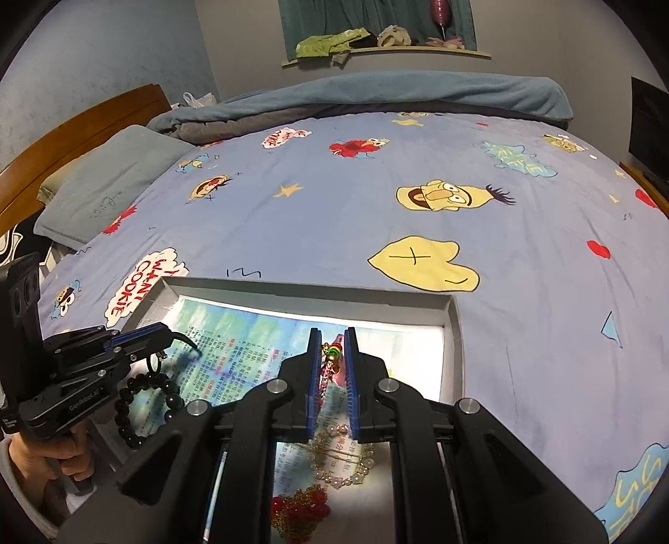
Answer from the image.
**Question:** Find the distance between the spot at (379, 426) and the camera.
**Answer:** 0.066 m

**Question:** Between the spot at (289, 159) and the spot at (295, 94), what's the distance?
**Answer:** 0.488 m

**Question:** Is the spot at (222, 284) more distant from the camera than 0.4 m? True or false?
**Answer:** False

**Question:** How far from the camera would you say the spot at (289, 159) is?
**Answer:** 0.521 m

**Question:** How far away does the spot at (295, 94) sit from the point where this was shot?
**Answer:** 0.776 m

**Question:** How do the spot at (276, 270) and the spot at (408, 69) compare, which is closer to the camera?
**Answer:** The spot at (276, 270)

**Question:** depth from camera for the spot at (177, 173)
**Answer:** 0.665 m

